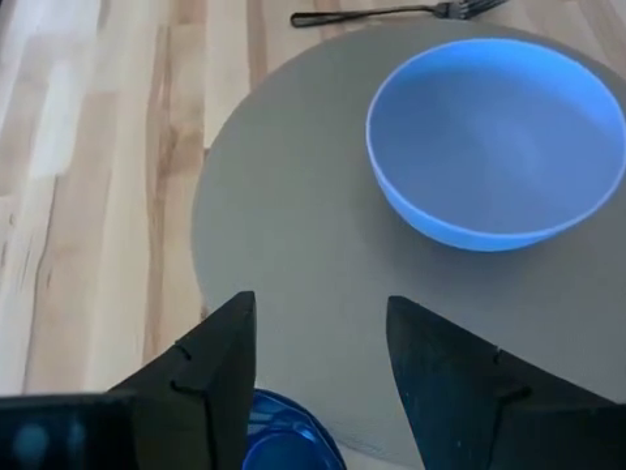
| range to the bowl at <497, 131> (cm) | 31.9 |
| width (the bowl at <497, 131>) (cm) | 15.0 |
